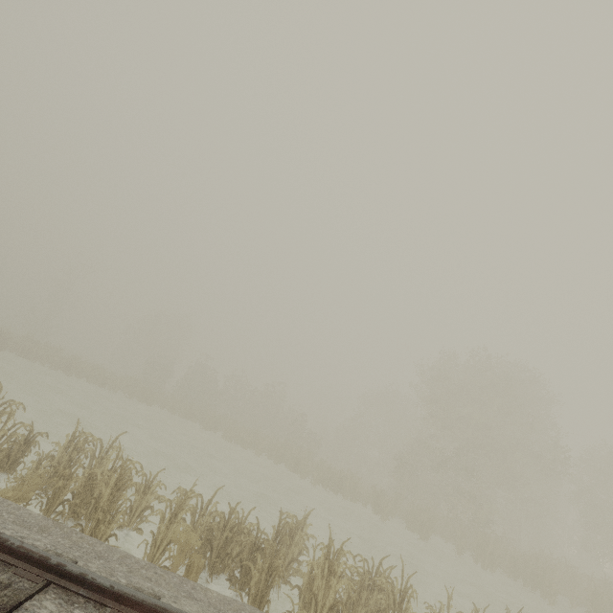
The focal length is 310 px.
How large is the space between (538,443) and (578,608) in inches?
519

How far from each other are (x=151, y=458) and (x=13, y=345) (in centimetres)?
2305

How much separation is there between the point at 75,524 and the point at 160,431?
59.7 ft

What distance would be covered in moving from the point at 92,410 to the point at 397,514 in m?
23.2

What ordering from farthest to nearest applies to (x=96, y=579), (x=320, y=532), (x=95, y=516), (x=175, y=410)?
(x=175, y=410) → (x=320, y=532) → (x=95, y=516) → (x=96, y=579)

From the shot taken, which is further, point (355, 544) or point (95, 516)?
point (355, 544)

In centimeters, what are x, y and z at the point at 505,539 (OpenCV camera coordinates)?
(1340, 1573, 2067)

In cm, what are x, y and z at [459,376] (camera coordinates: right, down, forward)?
(1291, 595, 2591)

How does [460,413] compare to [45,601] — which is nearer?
[45,601]

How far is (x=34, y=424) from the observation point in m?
13.2

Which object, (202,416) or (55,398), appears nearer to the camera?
(55,398)

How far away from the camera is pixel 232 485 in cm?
1595

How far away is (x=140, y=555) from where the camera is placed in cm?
704

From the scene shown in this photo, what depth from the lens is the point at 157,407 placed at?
105 feet

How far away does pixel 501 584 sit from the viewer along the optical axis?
16.1m

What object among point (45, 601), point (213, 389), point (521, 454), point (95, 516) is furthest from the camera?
point (213, 389)

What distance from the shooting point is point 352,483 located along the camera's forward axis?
2178cm

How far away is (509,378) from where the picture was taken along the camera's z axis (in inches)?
913

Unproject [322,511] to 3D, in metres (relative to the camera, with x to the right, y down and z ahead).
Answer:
(0.89, 11.54, 17.22)

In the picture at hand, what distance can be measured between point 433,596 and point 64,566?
43.6ft

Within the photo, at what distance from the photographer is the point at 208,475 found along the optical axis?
52.8 ft

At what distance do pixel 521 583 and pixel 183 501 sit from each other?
22411mm

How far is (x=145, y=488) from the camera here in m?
7.29
